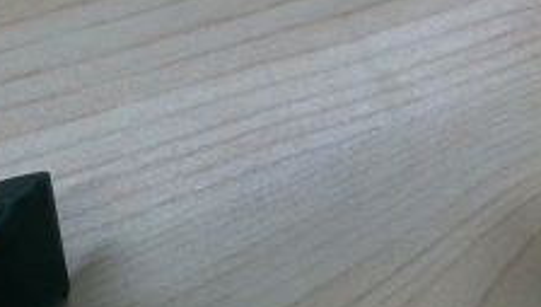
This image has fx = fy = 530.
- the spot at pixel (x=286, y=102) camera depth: 12 cm.
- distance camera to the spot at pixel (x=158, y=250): 10 cm.
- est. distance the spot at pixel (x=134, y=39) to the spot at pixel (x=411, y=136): 7 cm.
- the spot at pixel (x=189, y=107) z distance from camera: 12 cm.
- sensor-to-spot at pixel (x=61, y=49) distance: 13 cm.
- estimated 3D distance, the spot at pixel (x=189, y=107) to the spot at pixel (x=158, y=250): 3 cm.
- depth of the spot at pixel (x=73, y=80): 12 cm.
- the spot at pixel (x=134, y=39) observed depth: 13 cm.
